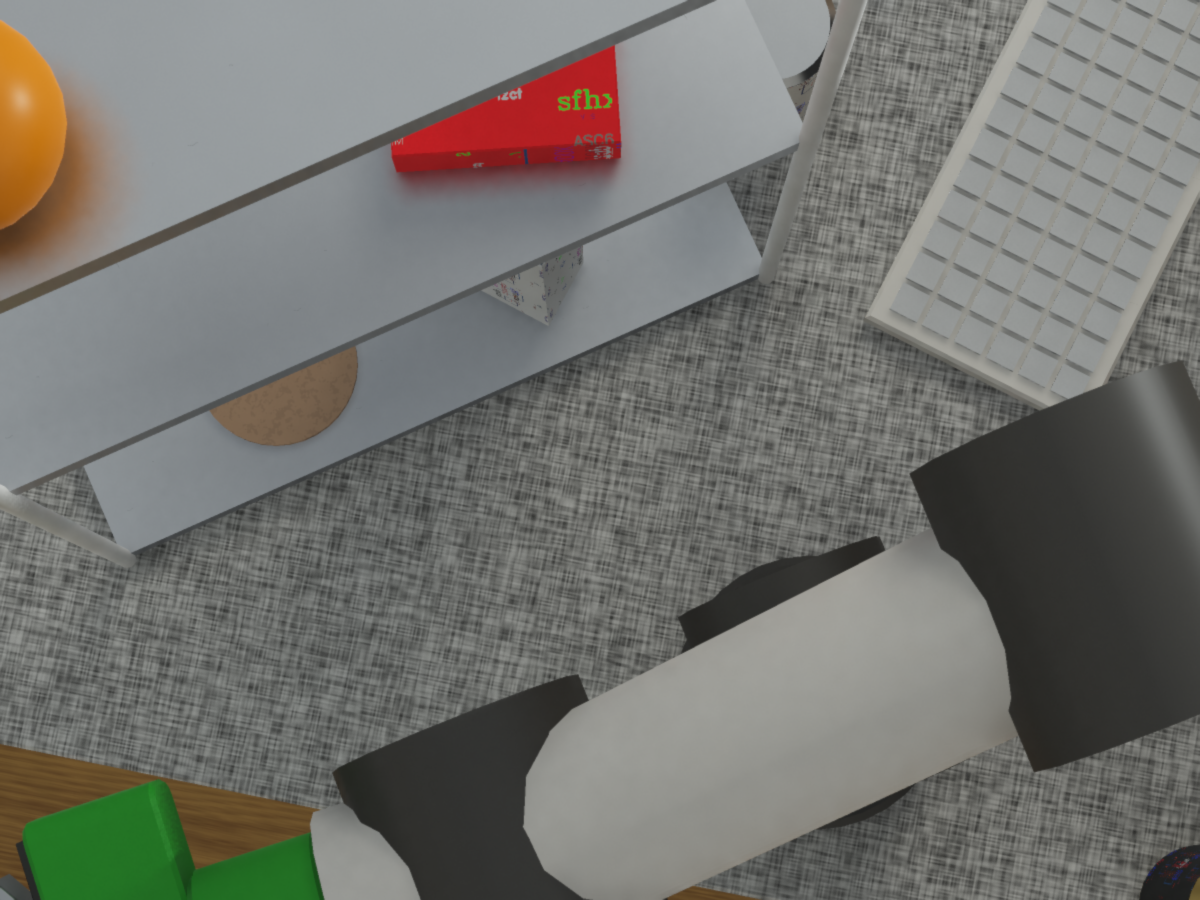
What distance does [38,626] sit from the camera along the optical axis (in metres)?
1.401

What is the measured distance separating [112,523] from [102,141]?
58.8cm

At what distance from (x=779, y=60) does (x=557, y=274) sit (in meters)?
0.153

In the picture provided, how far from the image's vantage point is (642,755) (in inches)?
39.36

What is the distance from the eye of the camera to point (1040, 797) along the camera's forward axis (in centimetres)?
138.9

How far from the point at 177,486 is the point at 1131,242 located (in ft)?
1.717

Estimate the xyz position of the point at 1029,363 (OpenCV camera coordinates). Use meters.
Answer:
(0.228, -0.046, 1.401)

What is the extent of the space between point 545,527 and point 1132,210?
0.356 meters

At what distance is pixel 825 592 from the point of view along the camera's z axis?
985mm

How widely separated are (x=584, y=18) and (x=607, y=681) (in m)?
0.619

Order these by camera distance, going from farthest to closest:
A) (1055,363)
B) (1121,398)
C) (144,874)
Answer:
(1055,363), (144,874), (1121,398)

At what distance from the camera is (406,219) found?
1120 mm

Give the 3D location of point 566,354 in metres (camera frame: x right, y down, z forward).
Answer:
(-0.018, -0.051, 1.404)

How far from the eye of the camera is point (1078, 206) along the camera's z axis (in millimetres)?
1412

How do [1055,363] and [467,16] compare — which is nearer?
[467,16]

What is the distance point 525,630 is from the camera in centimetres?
140.0

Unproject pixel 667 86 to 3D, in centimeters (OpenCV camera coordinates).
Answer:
(2.9, -15.5, 112.8)

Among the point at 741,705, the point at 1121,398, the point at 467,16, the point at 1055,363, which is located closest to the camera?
the point at 467,16

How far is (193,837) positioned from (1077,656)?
1.271m

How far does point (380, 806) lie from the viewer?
103.8cm

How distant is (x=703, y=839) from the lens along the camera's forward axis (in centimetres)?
99.9

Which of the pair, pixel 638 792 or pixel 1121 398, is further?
pixel 638 792
